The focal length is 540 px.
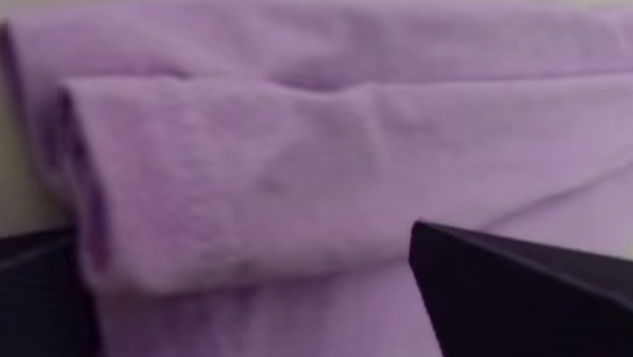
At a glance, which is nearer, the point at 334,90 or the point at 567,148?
the point at 334,90

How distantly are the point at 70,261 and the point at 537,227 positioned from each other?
0.568 feet

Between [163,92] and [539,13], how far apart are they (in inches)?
6.99

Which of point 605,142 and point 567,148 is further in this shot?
point 605,142

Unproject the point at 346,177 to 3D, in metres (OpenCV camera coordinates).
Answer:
(0.008, 0.000, 0.133)

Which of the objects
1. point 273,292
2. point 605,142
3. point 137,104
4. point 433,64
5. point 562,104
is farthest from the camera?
point 605,142

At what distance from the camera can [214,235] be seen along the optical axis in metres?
0.106

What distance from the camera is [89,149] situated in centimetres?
9.0

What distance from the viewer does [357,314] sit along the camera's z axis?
0.141 metres

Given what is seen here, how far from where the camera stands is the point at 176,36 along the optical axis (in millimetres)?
112

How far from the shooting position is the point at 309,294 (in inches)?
5.18

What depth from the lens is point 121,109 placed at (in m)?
0.095

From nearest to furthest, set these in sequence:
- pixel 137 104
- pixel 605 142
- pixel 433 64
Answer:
pixel 137 104 → pixel 433 64 → pixel 605 142

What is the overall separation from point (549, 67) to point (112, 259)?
0.629 feet

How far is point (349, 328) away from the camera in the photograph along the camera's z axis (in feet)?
0.457

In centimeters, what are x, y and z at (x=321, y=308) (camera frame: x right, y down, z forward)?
(0.2, 3.3, 13.4)

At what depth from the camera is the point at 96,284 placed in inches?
3.61

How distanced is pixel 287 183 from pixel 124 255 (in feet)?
0.137

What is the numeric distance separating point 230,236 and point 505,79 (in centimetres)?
12.6

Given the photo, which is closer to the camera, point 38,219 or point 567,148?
point 38,219

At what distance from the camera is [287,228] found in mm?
119

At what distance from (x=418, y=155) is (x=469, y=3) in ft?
0.237

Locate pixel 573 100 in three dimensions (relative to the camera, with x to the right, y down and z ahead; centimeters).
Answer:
(11.3, -3.1, 21.4)
